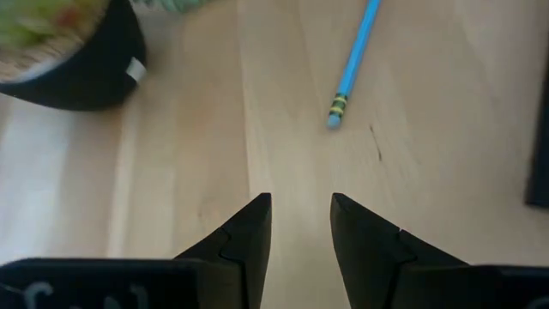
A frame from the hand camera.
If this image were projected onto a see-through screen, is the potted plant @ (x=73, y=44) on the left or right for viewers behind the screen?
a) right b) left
a)
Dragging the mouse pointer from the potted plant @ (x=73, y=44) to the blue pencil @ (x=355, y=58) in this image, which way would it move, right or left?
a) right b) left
a)
